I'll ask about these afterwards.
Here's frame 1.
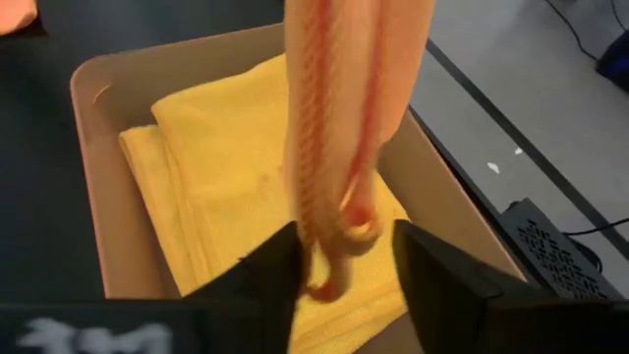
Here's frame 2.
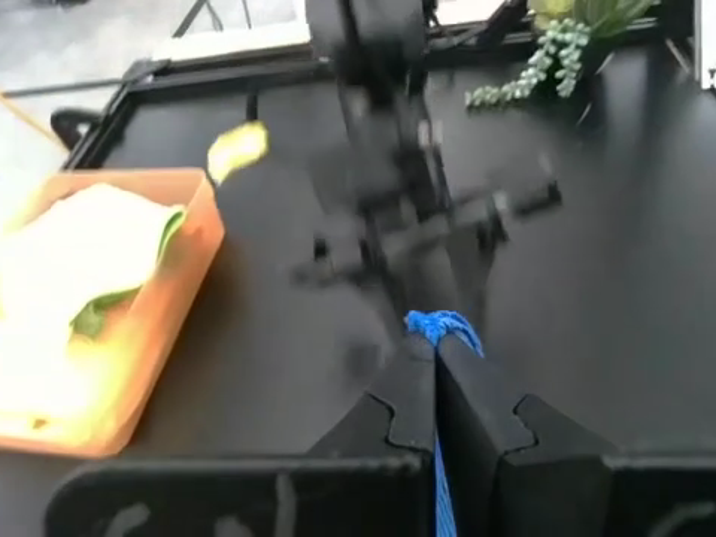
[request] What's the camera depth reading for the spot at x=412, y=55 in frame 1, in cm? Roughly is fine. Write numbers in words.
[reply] nine centimetres
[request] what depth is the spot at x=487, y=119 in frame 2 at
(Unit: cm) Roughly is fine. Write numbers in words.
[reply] fifty-three centimetres
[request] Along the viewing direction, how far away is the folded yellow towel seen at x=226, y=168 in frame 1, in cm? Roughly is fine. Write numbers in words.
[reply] twenty-two centimetres
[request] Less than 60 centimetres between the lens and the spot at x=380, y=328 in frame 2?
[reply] yes
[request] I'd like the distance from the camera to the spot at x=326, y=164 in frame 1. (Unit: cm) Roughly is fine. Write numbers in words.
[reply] nine centimetres
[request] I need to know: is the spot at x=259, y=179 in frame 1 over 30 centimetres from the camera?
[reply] no
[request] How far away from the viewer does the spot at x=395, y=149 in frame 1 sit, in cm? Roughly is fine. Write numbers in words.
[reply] twenty-two centimetres
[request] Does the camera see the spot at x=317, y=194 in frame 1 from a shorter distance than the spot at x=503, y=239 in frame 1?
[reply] yes
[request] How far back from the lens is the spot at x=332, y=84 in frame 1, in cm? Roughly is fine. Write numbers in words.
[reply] eight centimetres
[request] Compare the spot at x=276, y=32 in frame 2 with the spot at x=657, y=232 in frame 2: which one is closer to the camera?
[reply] the spot at x=657, y=232 in frame 2
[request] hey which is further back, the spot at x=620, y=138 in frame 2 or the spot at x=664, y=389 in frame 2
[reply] the spot at x=620, y=138 in frame 2
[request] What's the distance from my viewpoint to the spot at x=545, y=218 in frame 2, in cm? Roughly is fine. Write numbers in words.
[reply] forty-three centimetres
